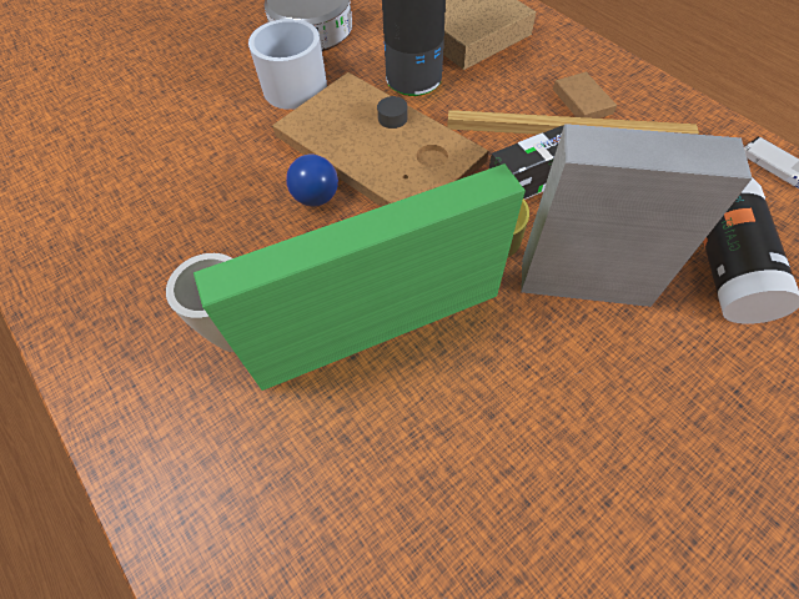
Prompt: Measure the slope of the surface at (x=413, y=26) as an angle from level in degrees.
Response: 90 deg

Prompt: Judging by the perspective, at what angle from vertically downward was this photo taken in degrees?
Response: 31 deg

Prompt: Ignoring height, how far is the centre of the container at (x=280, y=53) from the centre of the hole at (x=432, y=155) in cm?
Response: 17 centimeters

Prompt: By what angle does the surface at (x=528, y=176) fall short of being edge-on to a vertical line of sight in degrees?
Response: 0 deg

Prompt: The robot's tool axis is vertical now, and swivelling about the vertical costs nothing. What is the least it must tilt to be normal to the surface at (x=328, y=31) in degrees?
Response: 90 deg

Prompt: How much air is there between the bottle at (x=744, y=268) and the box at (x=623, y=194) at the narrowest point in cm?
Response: 4 centimeters

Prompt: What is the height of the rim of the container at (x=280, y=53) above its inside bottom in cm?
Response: 5 centimeters

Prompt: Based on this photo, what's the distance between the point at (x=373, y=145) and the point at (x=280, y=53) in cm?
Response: 15 centimeters

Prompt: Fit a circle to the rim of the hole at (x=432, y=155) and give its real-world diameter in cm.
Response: 3 centimeters

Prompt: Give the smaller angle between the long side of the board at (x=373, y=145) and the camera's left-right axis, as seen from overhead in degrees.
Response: 41 deg

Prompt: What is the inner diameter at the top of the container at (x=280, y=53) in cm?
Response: 5 centimeters

